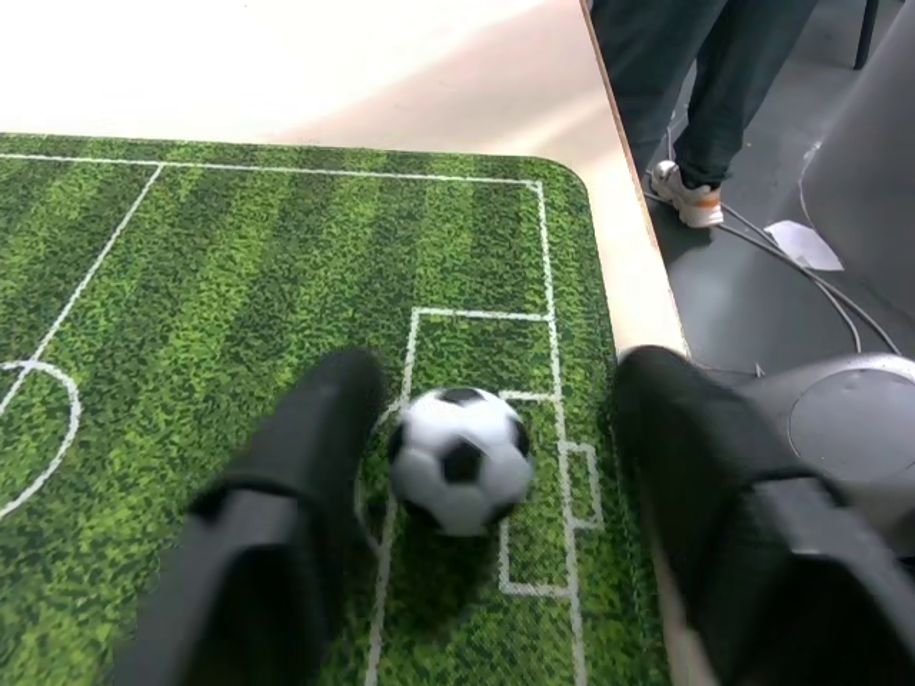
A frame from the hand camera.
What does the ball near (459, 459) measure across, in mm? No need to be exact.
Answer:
24 millimetres
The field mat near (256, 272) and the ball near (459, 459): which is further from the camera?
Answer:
the field mat
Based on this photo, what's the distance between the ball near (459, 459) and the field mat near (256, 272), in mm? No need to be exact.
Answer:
75 millimetres
